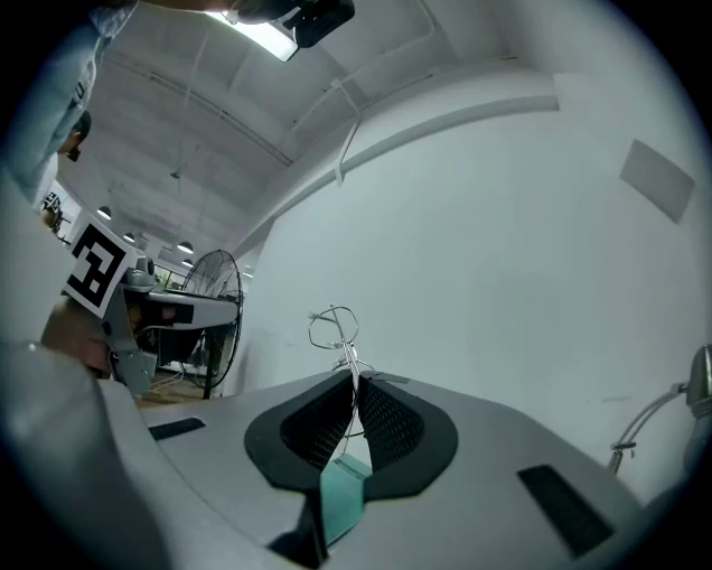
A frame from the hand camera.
The point at (326,265) sits 28.2 in from the camera.
The distance separating the point at (312,178) and the point at (350,140) is roughly 15.8 in.
Comparing the point at (389,184) with the point at (312,178), the object at greater depth is the point at (312,178).
Along the camera's viewing axis, the point at (350,140) is 40.5 in out.
The distance from the camera to the point at (492,298) is 12.1 in.
Between the point at (460,188) and the point at (279,136), the one that comes first in depth is the point at (460,188).
